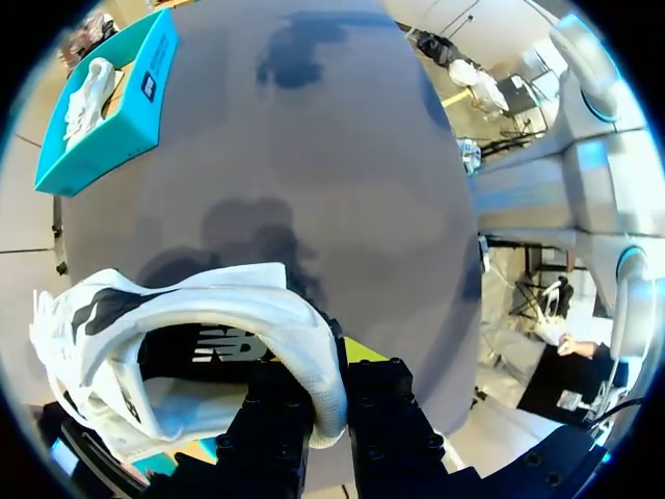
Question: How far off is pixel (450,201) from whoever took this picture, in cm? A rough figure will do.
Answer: 42cm

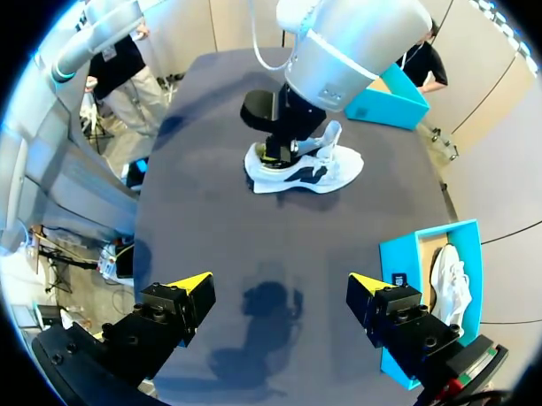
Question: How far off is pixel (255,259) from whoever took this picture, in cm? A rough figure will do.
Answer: 40cm

